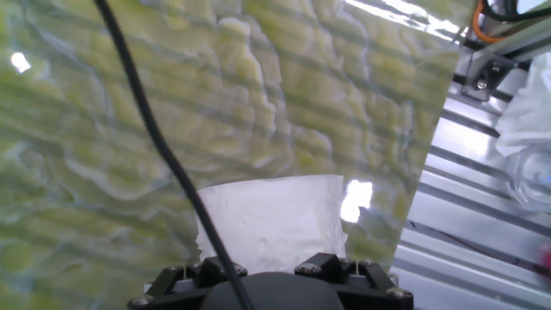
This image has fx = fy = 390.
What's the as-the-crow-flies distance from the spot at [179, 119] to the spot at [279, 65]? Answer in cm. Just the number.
11.0

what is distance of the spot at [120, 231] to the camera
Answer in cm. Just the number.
35.9

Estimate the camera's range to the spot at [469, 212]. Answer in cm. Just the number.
40.1

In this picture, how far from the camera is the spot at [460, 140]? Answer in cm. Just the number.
40.3

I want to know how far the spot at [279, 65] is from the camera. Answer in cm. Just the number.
38.2

